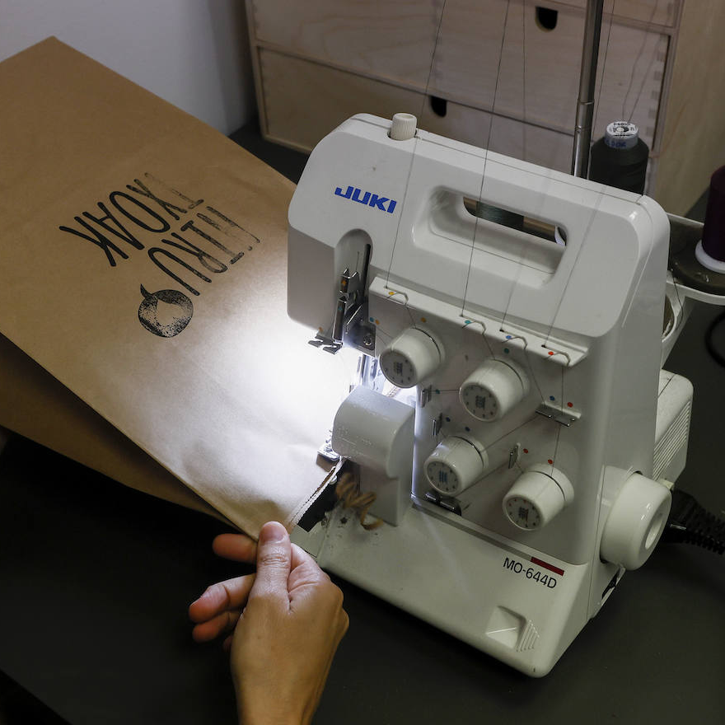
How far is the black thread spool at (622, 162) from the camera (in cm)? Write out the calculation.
Edges: (620, 120), (621, 189)
Physical size ≈ 6.4 cm
Size in pixels = √((621 − 620)² + (189 − 120)²) = 69 px
Focal length ≈ 900 px
Distance = focal length × physical size ÷ size in pixels = 900 × 6.4 ÷ 69 = 83.5 cm
